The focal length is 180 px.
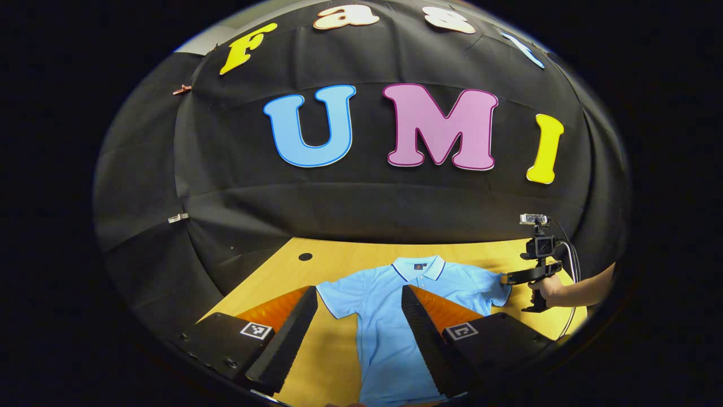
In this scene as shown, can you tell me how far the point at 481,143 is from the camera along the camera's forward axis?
419mm

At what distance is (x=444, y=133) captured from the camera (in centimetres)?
43.4

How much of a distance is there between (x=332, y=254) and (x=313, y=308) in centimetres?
51.7

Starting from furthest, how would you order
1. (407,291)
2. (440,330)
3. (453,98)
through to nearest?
(453,98) → (407,291) → (440,330)

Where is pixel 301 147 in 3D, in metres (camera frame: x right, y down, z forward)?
(-0.189, -0.220, 0.534)

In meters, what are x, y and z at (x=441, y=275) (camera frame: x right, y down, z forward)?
(0.238, 0.225, 0.452)

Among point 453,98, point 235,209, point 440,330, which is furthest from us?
point 235,209

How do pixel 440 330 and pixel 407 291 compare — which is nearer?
pixel 440 330

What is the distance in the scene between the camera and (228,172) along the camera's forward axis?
59.3cm

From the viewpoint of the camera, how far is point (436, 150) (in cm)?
46.1

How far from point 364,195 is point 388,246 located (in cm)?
24.3

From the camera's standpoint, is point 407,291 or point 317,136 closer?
point 407,291

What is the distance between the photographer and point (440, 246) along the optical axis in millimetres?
611

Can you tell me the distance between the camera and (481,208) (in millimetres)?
515

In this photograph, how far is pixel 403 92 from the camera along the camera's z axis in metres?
0.409

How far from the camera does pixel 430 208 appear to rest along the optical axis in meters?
0.551

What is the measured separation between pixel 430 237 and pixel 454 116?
0.462 m

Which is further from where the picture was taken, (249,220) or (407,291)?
(249,220)

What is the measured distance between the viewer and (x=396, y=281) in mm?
475

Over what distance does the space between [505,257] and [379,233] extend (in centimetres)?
49.0

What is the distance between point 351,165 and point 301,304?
1.589 ft

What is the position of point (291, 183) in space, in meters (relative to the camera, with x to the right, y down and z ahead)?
(-0.240, -0.095, 0.600)

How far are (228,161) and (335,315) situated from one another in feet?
2.409
